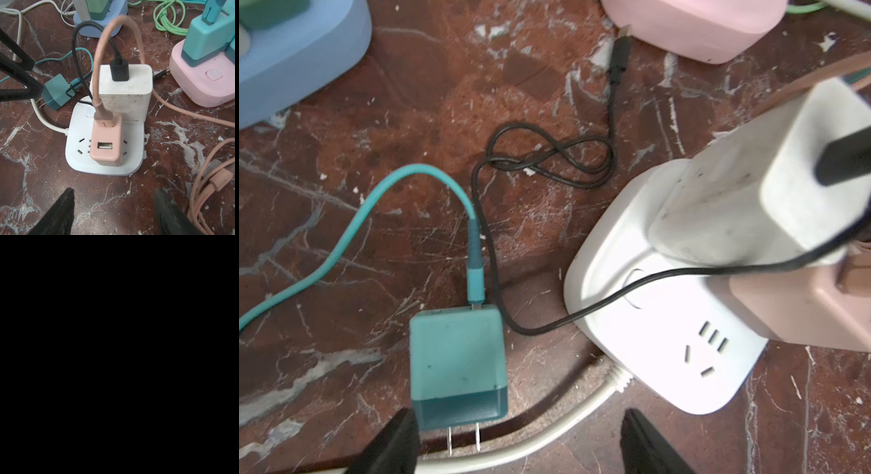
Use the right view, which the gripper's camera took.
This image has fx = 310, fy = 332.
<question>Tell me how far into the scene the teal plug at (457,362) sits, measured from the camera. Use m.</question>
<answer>0.127 meters.</answer>
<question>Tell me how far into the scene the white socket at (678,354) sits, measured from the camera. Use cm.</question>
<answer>15.3 centimeters.</answer>
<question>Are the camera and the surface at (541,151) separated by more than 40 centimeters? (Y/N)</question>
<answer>N.</answer>
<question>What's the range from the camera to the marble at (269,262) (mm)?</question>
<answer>130 millimeters.</answer>
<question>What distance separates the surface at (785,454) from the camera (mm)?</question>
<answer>205 millimeters.</answer>
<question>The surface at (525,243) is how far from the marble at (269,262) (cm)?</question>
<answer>12.2 centimeters.</answer>
